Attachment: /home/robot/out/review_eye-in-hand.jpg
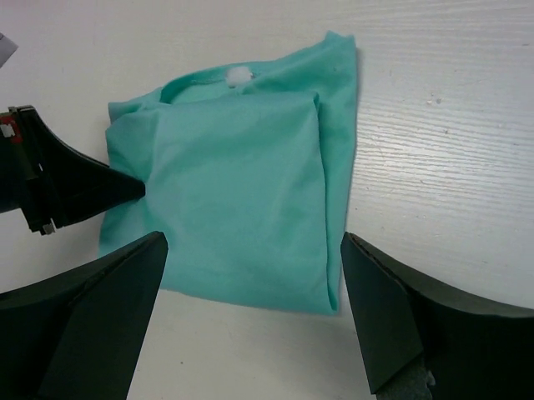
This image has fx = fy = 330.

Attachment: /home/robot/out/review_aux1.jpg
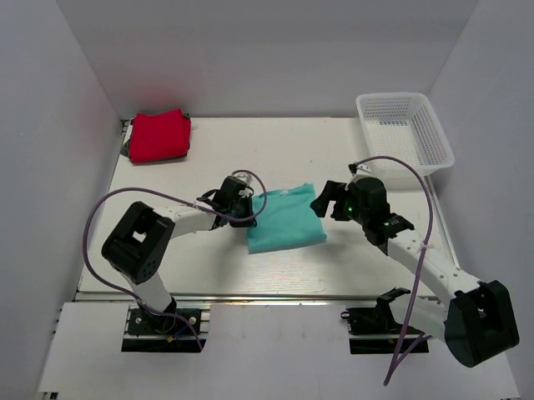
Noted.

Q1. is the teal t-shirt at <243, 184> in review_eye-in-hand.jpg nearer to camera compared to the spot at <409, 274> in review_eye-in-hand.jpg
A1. No

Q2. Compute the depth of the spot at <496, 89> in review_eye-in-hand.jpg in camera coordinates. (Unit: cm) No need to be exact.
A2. 21 centimeters

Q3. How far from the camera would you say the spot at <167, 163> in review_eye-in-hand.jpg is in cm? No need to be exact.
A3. 30 centimeters

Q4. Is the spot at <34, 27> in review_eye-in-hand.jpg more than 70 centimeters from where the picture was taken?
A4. No

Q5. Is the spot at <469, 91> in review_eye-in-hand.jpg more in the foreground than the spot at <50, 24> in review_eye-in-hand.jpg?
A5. Yes

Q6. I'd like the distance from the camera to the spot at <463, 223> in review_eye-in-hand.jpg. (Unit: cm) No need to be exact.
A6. 22 centimeters

